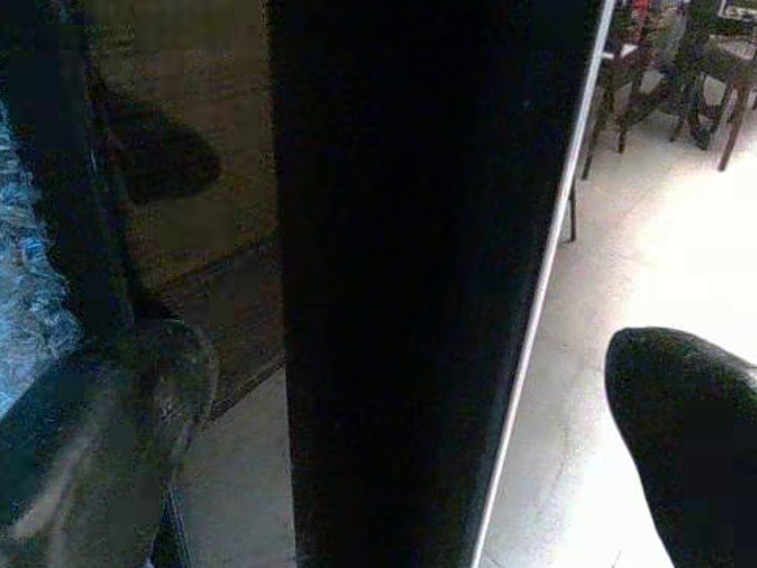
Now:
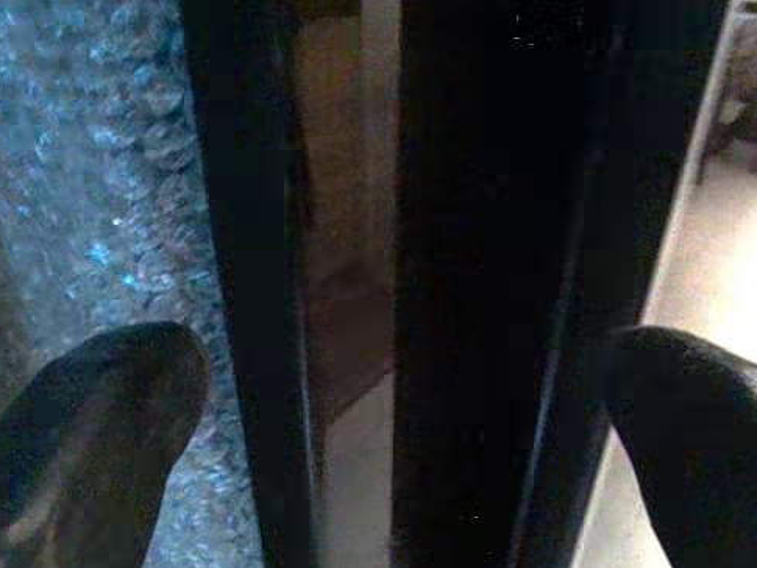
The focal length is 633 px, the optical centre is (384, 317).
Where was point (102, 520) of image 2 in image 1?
on the gripper
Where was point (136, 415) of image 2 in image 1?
on the gripper
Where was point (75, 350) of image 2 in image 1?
on the gripper
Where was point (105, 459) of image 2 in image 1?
on the gripper
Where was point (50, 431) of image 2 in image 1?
on the gripper
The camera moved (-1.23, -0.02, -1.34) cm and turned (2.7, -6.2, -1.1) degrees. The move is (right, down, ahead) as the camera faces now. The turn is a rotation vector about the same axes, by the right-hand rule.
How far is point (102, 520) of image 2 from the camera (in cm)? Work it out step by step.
Match in image 1: it moves with the camera, so can't triangulate
Depth by eye ≈ 6.6 cm
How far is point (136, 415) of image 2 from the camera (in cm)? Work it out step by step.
Match in image 1: it moves with the camera, so can't triangulate
Depth by eye ≈ 7.4 cm
